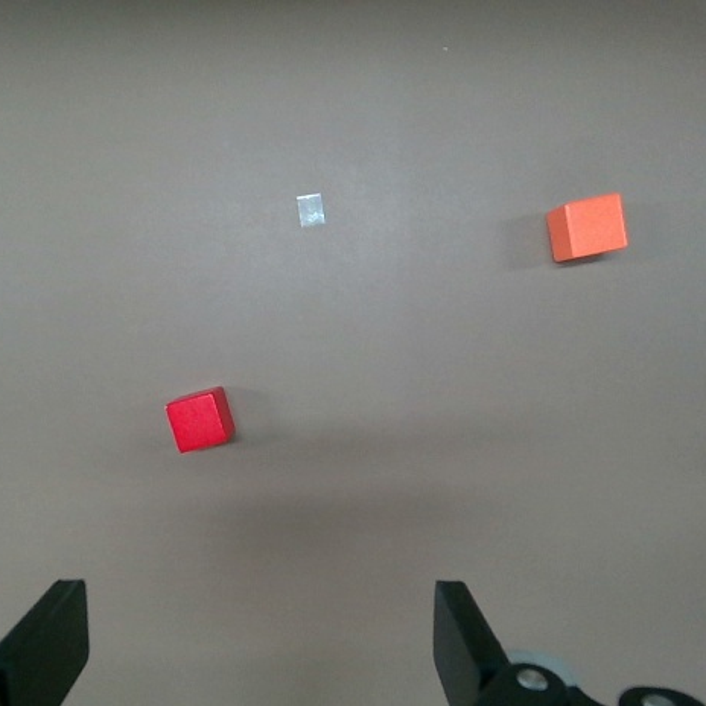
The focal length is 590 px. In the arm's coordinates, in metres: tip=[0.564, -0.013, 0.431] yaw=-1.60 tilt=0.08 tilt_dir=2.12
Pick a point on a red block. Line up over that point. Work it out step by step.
Red block: pixel (201, 422)
Spot straight below the gripper: (317, 377)
Offset right in the image ≈ -0.109 m
Offset up in the image ≈ -0.036 m
Image right, in the arm's axes = (cos(yaw), sin(yaw)) = (cos(-1.60), sin(-1.60)) = (-0.029, -1.000)
Image up, in the arm's axes = (-sin(yaw), cos(yaw)) = (1.000, -0.029)
Move = offset right * image right + offset up * image up = -0.109 * (-0.029, -1.000) + (-0.036) * (1.000, -0.029) = (-0.033, 0.110) m
Target = tip + move = (0.564, -0.013) + (-0.033, 0.110) = (0.531, 0.097) m
Length of the move = sqrt((-0.033)^2 + 0.110^2) = 0.115 m
Already lined up (within 0.02 m)? 0.115 >= 0.02, so no
